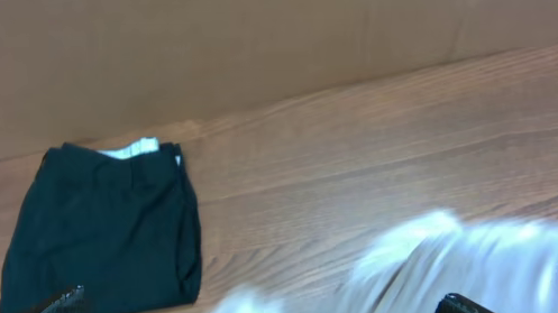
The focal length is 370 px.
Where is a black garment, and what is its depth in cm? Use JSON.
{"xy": [108, 238], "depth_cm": 51.7}
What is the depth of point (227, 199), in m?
0.561
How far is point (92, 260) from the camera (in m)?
0.505
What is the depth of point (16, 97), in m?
0.532
